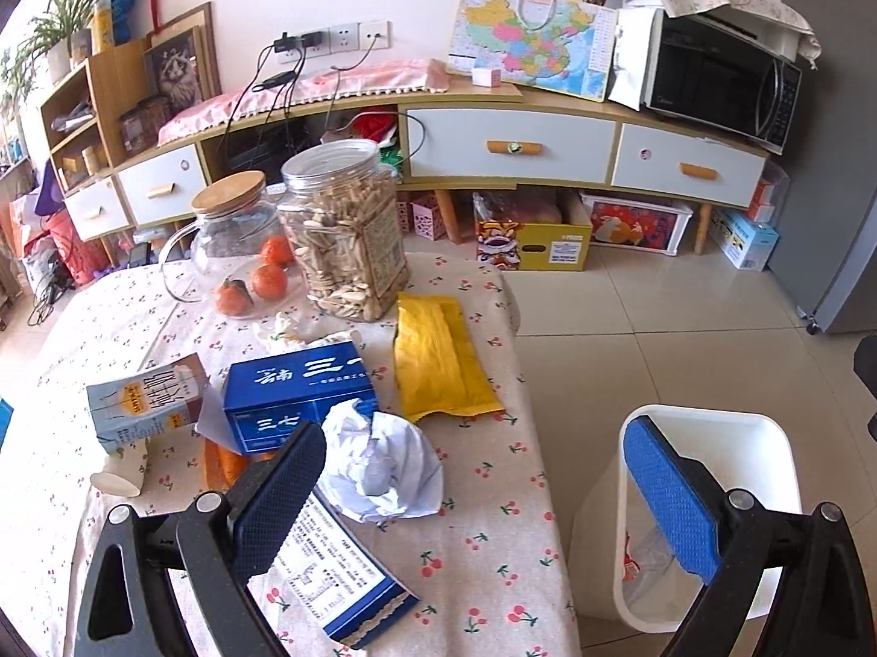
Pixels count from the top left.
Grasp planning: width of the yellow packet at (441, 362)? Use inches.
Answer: about 2.7 inches
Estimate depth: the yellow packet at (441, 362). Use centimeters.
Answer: about 29.0 centimeters
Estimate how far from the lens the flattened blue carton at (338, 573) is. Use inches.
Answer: about 6.8 inches
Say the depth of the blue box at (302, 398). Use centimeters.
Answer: about 22.1 centimeters
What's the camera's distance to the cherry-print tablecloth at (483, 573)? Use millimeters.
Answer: about 197 millimeters
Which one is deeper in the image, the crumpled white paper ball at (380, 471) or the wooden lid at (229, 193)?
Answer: the wooden lid
